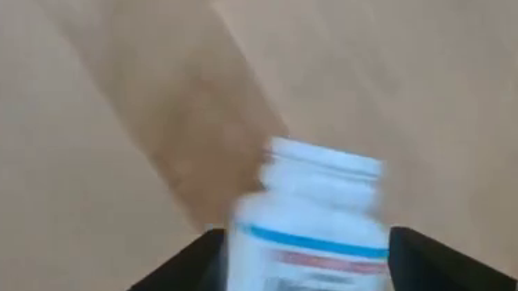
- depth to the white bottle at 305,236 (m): 0.14
